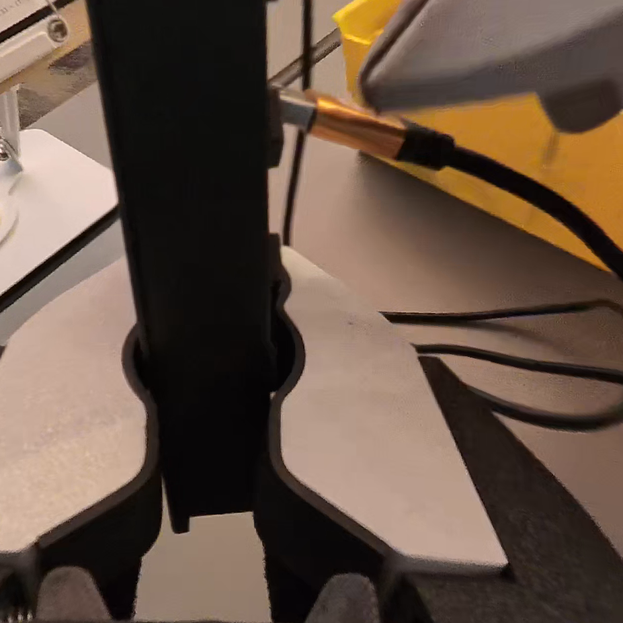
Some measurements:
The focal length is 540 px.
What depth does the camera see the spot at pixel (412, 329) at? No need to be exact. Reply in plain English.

32cm from the camera.

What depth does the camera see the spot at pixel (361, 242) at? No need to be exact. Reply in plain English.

36cm from the camera.

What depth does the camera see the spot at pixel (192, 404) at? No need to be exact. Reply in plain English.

9cm from the camera.

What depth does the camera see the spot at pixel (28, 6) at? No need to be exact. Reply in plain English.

27cm from the camera.

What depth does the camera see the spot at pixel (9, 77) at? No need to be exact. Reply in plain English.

26cm from the camera.

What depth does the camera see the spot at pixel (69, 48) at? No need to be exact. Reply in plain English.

30cm from the camera.

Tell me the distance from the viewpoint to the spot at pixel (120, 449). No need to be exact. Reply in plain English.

Maybe 7cm.

